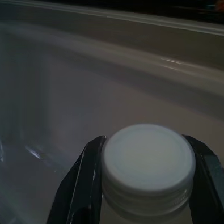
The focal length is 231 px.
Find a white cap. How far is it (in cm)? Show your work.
Position in the image: (147, 158)
Edges: (102, 170), (194, 170)
Apparent span = 194 - 102 = 92 px
True span ~ 3.2 cm
Distance from the camera = focal length * true span / apparent span = 231 * 3.2 / 92 = 8.0 cm
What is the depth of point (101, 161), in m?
0.083
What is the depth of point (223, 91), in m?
0.141
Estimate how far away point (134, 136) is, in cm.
9.2
